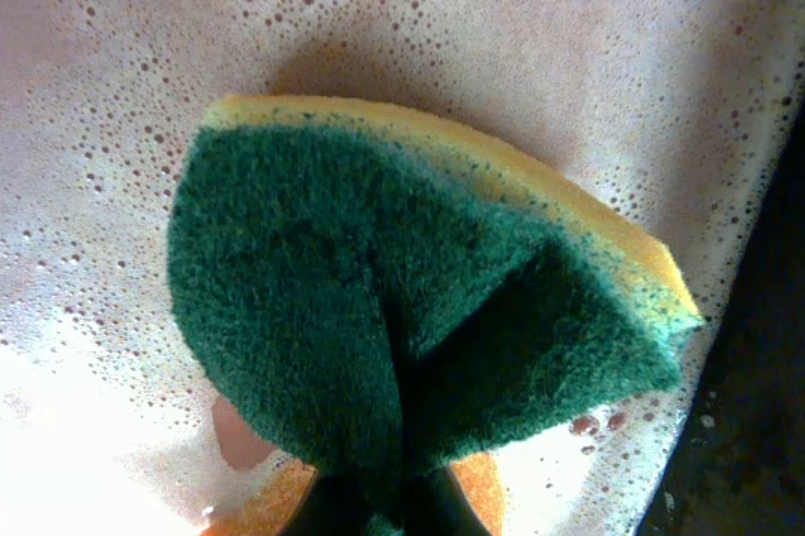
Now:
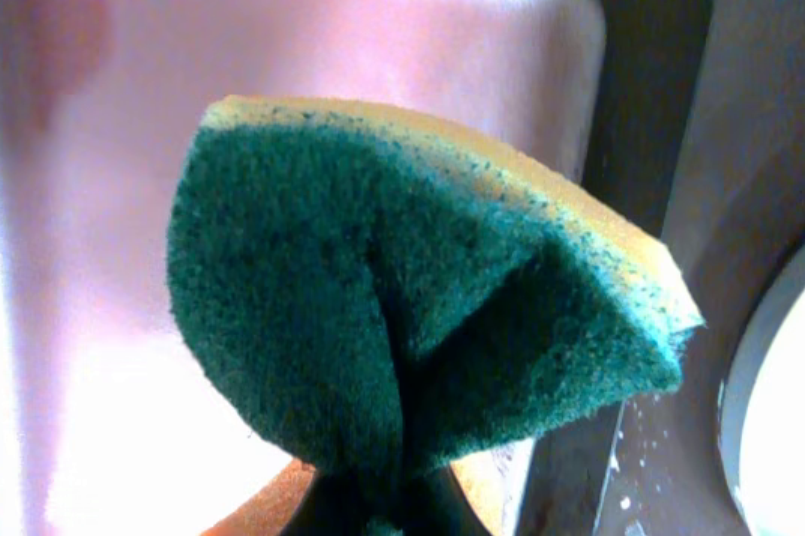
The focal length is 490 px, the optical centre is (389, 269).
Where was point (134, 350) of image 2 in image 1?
[54, 357]
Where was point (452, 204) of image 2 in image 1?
moved
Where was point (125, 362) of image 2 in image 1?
[42, 374]
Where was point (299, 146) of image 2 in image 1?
moved
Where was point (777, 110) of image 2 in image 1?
out of view
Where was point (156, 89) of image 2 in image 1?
out of view
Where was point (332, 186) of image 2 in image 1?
moved
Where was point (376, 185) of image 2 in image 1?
moved
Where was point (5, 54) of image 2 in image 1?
out of view
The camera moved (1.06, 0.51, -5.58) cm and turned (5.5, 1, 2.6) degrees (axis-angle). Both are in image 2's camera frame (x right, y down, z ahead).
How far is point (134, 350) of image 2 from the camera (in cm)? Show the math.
Same point in image 1: (54, 357)
Lens distortion: small
With the camera's turn undone = (54, 357) rotated by (-5.5, -1, -2.6) degrees = (39, 424)
Shift in x = 39 − 134 = -95 px
Pixels from centre = 39 − 389 = -350 px
Depth = (focal length × move right − pixels from centre × move ahead) ÷ shift = (490 × 1.06 − (-350) × (-5.58)) ÷ (-95) = (519.4 − 1953) ÷ (-95) = -1433.6 ÷ (-95) = 15.1 cm
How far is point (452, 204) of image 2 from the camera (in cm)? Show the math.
Same point in image 1: it moved, so can't triangulate
Depth ≈ 6.3 cm
